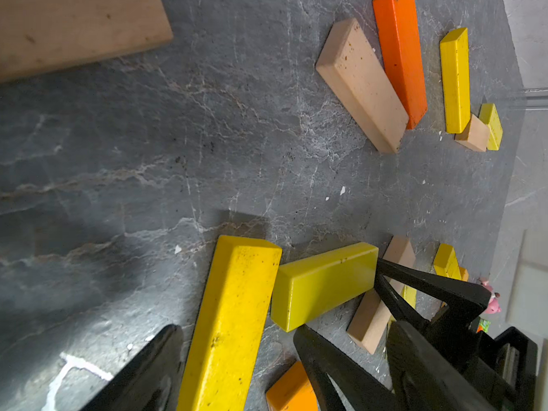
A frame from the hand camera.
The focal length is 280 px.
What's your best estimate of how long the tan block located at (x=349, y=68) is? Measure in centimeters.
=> 8.8
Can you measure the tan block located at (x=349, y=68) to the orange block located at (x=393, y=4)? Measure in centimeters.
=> 5.9
